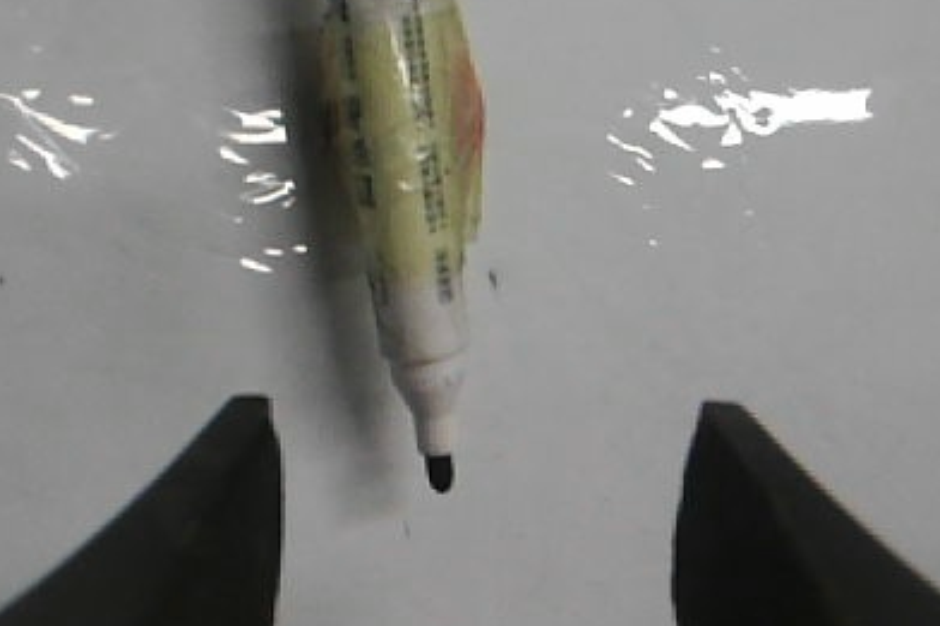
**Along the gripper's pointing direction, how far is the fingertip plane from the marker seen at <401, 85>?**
0.083m

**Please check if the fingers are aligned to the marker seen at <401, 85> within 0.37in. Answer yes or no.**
no

